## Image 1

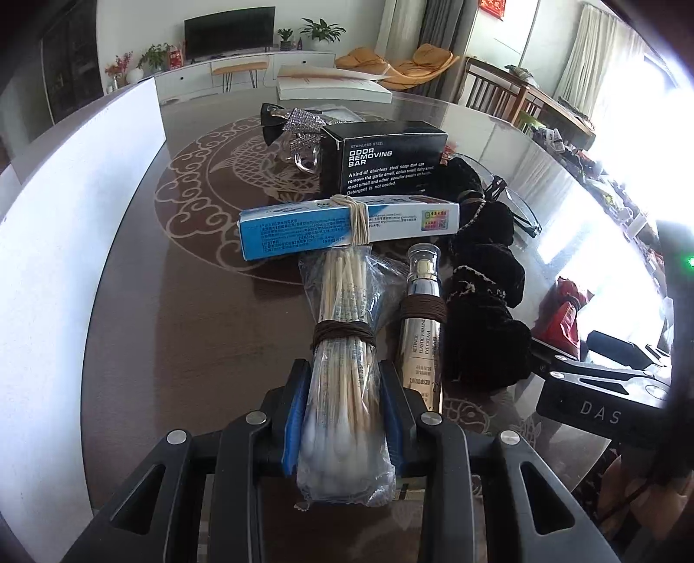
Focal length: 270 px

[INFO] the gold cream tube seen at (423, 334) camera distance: 128 millimetres.
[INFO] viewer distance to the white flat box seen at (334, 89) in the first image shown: 363 millimetres.
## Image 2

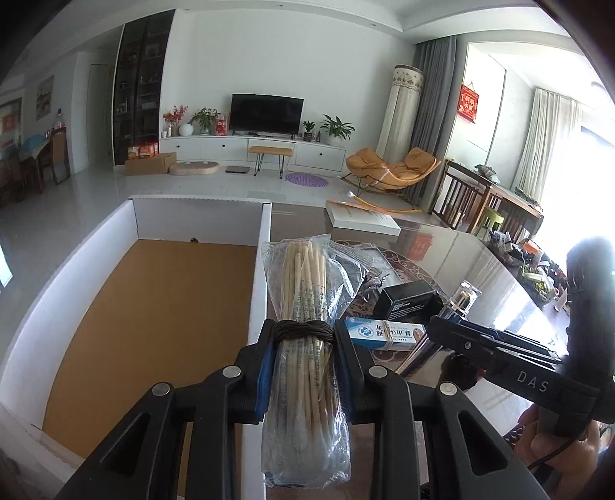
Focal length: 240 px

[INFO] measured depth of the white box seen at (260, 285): 258 millimetres.
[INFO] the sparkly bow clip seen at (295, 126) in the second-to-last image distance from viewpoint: 168 millimetres.
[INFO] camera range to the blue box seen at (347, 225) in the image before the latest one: 147 millimetres.
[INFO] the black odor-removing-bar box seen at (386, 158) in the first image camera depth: 173 millimetres.
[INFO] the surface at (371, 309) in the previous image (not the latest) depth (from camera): 128 millimetres.
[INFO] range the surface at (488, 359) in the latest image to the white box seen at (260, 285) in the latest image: 226 millimetres.
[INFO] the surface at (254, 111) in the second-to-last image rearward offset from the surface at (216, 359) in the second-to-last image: 191 millimetres.
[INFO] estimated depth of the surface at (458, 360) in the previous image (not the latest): 131 millimetres.
